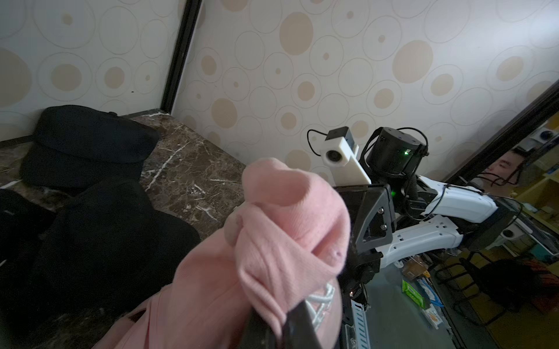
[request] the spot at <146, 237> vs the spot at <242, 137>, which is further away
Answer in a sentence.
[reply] Comparing the spot at <146, 237> with the spot at <242, 137>, the object at greater depth is the spot at <242, 137>.
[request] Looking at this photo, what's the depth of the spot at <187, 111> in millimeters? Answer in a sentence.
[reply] Seen from the camera, the spot at <187, 111> lies at a depth of 776 mm.
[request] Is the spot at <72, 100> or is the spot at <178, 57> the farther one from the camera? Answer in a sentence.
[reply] Depth comparison of the spot at <72, 100> and the spot at <178, 57>: the farther is the spot at <178, 57>.
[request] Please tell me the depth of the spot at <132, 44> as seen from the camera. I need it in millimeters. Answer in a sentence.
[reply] In camera coordinates, the spot at <132, 44> has a depth of 527 mm.
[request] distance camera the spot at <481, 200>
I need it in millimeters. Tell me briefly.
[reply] The camera depth at the spot at <481, 200> is 401 mm.
